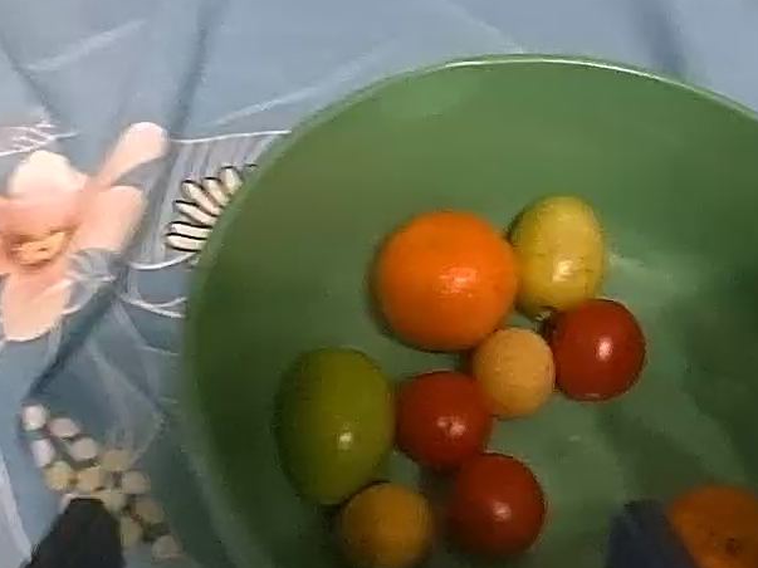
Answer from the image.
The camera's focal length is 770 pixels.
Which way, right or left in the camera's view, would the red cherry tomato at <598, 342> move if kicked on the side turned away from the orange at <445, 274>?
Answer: left
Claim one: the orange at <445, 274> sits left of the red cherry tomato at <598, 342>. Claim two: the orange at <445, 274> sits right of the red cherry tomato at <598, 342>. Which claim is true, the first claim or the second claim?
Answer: the first claim
